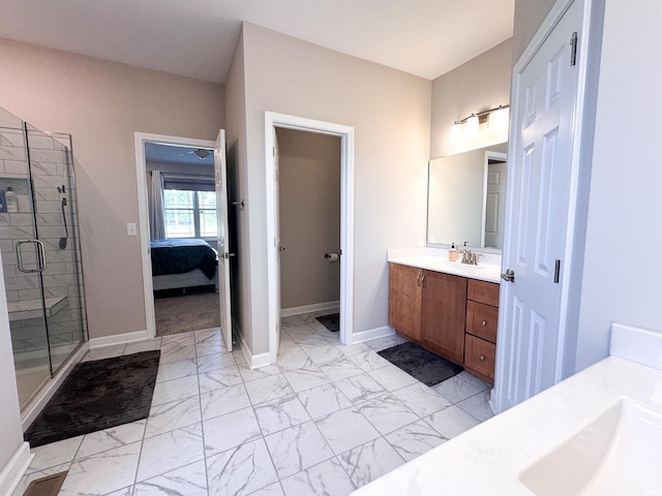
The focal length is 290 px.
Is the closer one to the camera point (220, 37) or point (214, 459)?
point (214, 459)

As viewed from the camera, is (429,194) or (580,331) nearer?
(580,331)

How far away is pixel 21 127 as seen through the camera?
2164 millimetres

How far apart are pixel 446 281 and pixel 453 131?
1.51 meters

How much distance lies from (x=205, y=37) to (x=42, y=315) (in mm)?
2539

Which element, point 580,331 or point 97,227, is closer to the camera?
point 580,331

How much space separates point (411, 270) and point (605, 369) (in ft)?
6.30

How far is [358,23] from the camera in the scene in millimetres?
2135

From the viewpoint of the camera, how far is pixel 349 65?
8.38ft

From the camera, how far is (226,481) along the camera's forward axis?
1375 mm

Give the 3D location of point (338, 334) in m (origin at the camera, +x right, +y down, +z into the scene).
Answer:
(0.08, 0.92, 3.08)

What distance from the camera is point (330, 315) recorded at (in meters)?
3.68

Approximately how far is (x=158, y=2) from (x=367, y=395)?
303 centimetres

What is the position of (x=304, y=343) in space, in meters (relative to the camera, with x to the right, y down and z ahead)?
(-0.26, 0.95, 2.86)

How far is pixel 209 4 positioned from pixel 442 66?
2.04 metres

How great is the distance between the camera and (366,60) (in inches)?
104

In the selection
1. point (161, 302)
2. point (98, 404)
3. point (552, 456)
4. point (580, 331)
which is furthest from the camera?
point (161, 302)

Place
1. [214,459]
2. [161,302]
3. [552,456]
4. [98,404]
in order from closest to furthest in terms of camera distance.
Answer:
[552,456]
[214,459]
[98,404]
[161,302]

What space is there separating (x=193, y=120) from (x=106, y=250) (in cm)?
156

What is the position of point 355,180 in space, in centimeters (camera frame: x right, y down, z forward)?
(23, -63, 268)

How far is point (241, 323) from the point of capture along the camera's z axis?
2863mm

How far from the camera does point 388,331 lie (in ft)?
10.0

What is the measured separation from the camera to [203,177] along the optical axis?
702 cm
